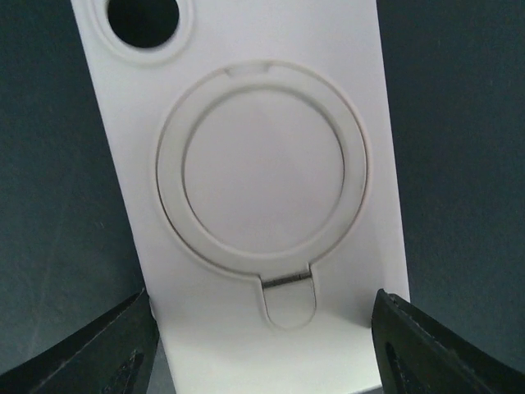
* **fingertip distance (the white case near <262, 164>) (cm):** 4
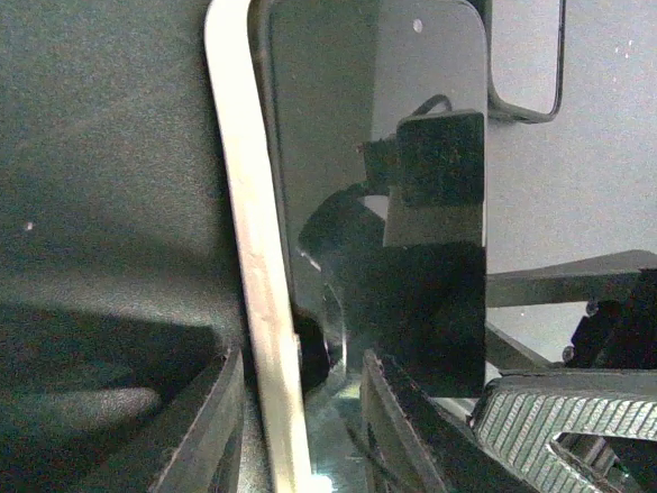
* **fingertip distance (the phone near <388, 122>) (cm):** 6
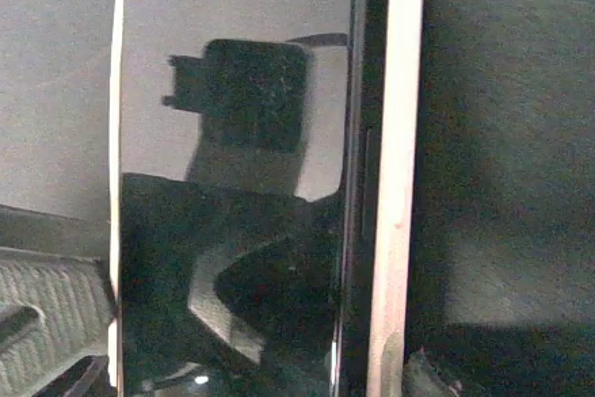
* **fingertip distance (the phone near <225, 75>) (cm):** 6
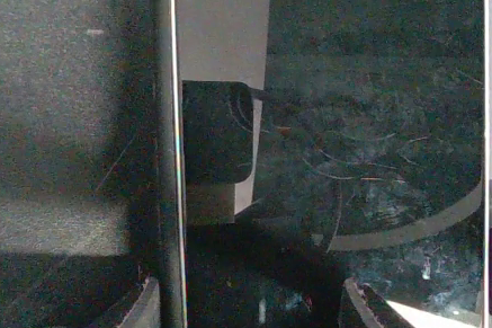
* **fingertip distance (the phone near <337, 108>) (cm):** 5
